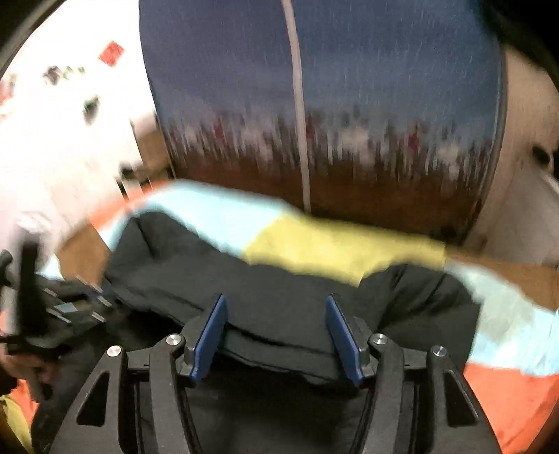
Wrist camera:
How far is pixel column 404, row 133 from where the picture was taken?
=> Roughly 550 mm.
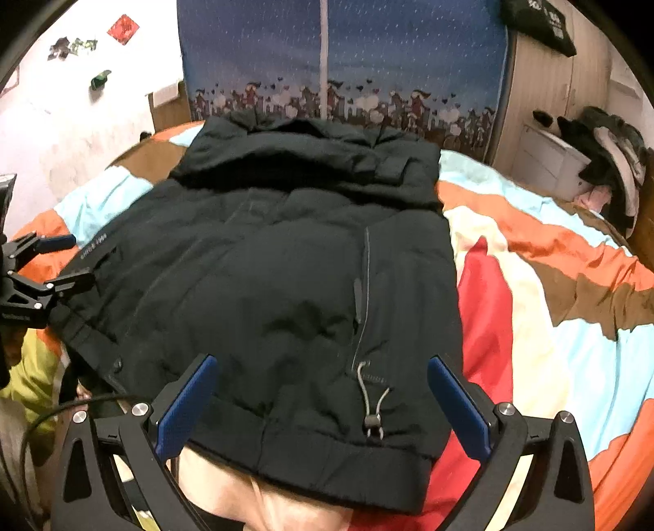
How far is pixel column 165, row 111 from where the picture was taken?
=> Roughly 1084 mm.
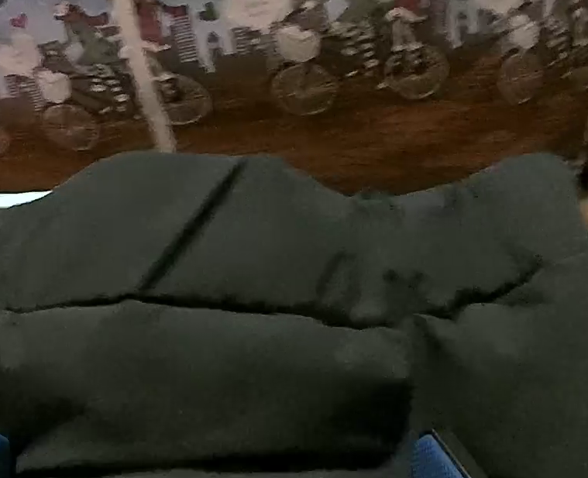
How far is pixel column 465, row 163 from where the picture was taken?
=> Roughly 781 mm.
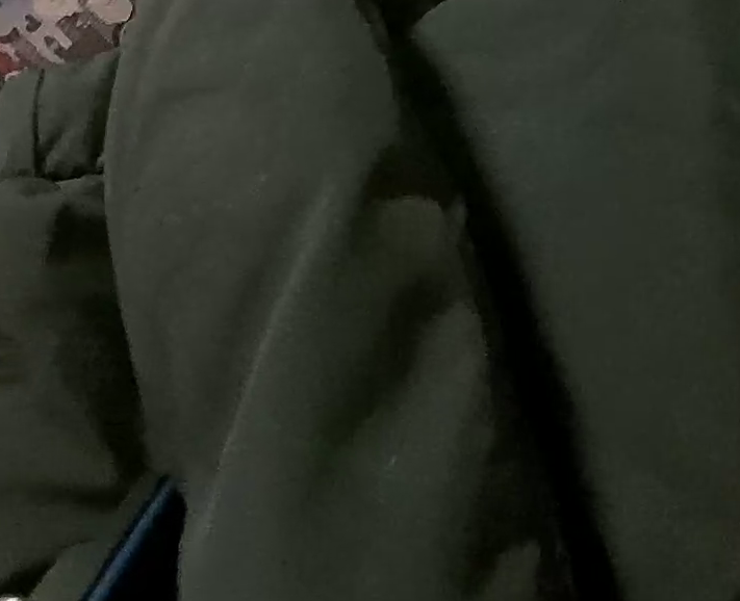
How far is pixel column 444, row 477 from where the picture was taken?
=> Roughly 70 mm.
